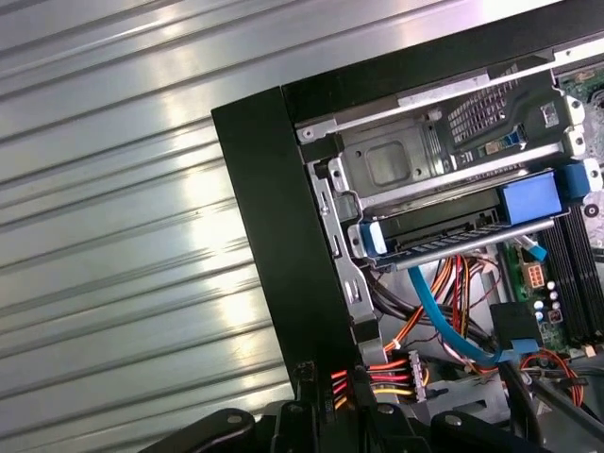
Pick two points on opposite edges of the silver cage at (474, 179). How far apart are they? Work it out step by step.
Actual size ≈ 14.0 cm
Endpoints: (323, 225), (585, 147)
Size in pixels = √((585 - 323)² + (225 - 147)²) = 273 px
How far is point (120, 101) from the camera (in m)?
0.359
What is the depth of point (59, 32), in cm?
35.7
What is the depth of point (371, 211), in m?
0.207
